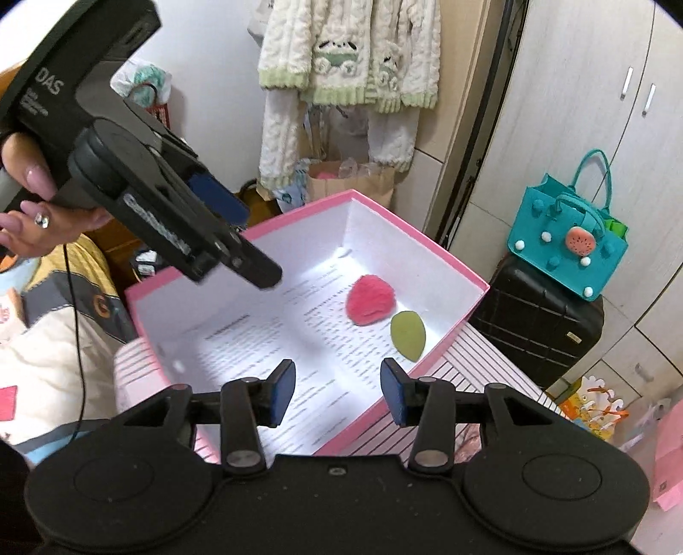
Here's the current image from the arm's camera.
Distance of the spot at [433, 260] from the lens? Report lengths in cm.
34.4 centimetres
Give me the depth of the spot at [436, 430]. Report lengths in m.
0.067 metres
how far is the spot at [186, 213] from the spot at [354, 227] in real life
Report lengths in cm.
31.6 centimetres
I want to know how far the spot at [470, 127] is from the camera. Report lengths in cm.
97.4 centimetres
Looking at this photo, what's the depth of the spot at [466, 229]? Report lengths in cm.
101.2 centimetres
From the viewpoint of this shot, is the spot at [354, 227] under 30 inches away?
yep
